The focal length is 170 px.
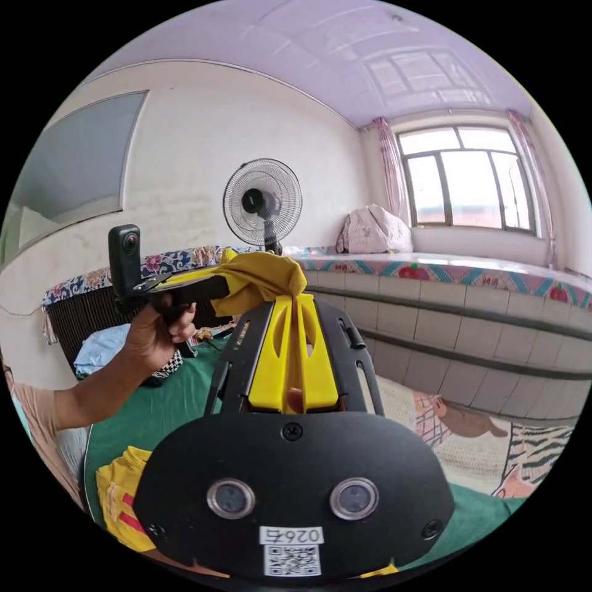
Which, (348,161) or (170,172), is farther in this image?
(348,161)

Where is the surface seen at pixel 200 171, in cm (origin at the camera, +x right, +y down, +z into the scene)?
(-101.7, -133.5, 134.6)

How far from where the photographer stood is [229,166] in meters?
1.52

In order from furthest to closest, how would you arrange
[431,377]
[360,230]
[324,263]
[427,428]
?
[360,230] → [324,263] → [431,377] → [427,428]

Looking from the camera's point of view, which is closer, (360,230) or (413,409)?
(413,409)

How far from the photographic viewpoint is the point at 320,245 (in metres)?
2.50

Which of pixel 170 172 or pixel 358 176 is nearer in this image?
pixel 170 172

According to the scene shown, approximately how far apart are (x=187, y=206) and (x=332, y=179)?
2.37 metres

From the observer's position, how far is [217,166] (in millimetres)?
1445

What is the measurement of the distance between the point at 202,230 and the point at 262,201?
0.79 meters

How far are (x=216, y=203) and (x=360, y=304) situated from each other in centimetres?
168.5

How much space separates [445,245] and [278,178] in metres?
3.16

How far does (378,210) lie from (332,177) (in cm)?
100.8

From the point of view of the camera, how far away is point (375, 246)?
220.4cm

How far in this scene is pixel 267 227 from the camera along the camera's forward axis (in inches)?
47.43

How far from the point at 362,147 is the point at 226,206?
414.0cm

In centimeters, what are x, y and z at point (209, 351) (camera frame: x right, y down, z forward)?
(-58.5, 33.8, 103.4)

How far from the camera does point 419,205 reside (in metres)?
2.91

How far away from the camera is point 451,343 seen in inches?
32.96

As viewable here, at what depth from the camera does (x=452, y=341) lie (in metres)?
0.83

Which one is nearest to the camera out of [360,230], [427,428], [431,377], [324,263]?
[427,428]

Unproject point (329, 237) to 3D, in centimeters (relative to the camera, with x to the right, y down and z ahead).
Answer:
(49.1, -99.0, 260.9)

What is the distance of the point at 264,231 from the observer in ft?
4.03
